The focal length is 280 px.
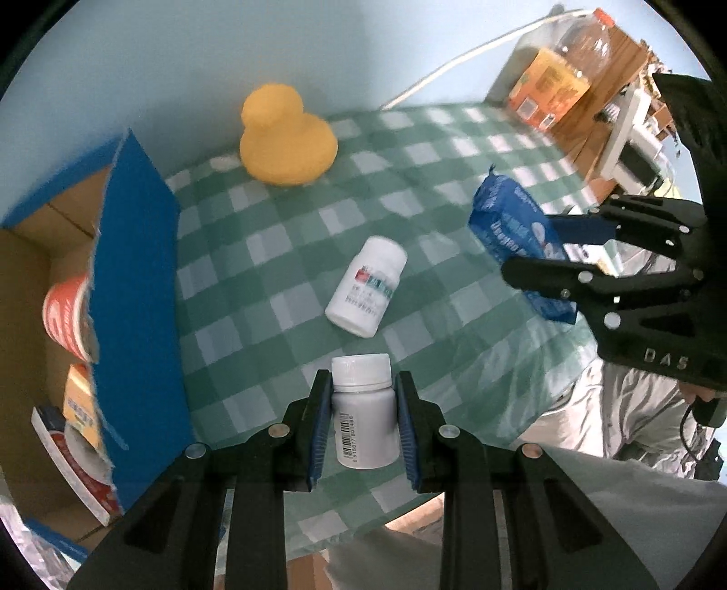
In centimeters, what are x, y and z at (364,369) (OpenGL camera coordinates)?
(0.1, -2.5, -11.1)

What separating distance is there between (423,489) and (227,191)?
0.878ft

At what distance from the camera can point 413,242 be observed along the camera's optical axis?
0.795 ft

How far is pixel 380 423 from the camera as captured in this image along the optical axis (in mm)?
107

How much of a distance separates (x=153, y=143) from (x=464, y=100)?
395 millimetres

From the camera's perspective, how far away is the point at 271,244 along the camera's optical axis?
222 millimetres

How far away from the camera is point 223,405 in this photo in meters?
0.189

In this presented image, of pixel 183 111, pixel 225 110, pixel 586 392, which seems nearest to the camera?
pixel 183 111

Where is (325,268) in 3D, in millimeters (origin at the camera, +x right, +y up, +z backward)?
(-30, 30, -224)

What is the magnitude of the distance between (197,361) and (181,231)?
119 millimetres

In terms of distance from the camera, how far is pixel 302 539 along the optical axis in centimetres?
17.3

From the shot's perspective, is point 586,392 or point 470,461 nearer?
point 470,461

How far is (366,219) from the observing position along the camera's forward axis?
9.45 inches

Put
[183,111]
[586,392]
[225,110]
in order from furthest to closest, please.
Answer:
[586,392], [225,110], [183,111]

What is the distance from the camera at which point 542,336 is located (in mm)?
244

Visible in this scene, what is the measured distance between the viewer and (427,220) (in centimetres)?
25.0

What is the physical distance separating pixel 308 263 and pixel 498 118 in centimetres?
36.3

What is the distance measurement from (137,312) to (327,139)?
20.2 cm

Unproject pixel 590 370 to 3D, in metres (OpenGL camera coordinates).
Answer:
(0.592, -0.166, -0.536)

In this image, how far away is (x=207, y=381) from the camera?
19.1 centimetres

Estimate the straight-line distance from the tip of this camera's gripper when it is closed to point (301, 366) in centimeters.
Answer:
8.8

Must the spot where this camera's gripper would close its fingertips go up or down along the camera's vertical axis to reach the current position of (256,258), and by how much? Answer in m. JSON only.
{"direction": "up", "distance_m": 0.074}

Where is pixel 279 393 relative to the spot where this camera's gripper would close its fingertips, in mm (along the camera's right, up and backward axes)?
(-62, -31, -68)

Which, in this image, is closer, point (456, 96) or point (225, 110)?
point (225, 110)

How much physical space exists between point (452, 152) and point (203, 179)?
0.890 feet

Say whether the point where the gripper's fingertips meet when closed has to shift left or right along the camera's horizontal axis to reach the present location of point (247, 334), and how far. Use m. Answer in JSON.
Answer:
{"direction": "left", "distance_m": 0.088}

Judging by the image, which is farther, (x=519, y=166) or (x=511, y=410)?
(x=519, y=166)
